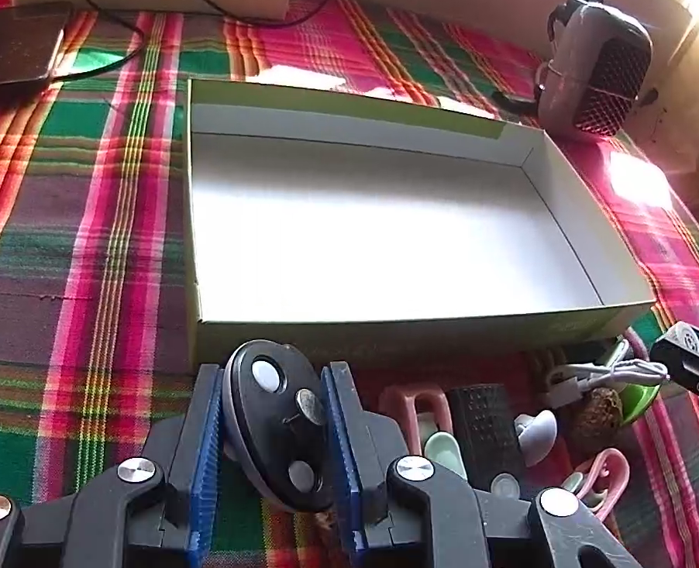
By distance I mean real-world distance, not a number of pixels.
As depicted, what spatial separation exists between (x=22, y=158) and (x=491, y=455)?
9.95 inches

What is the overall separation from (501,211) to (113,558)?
281 millimetres

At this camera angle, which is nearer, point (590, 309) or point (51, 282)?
point (51, 282)

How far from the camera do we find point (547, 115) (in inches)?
15.41

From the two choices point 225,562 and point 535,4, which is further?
point 535,4

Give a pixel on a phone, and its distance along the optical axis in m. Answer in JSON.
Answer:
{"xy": [8, 54], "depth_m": 0.228}

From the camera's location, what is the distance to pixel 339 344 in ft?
0.545

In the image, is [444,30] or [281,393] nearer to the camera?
[281,393]

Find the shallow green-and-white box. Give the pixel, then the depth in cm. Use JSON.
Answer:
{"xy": [395, 325], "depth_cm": 16.5}

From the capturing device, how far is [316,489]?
4.34 inches

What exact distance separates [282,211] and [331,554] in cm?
15.4

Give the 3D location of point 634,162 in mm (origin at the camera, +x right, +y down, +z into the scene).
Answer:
(326, -128, 457)

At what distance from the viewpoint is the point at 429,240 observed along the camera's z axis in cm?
24.8

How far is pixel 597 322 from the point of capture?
22.0 centimetres

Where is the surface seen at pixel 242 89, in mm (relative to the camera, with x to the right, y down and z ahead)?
(-54, -102, 230)

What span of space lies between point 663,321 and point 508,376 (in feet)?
0.555

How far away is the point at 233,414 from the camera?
10.6 cm

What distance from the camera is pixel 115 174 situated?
0.210m

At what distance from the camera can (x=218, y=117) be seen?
23.8cm
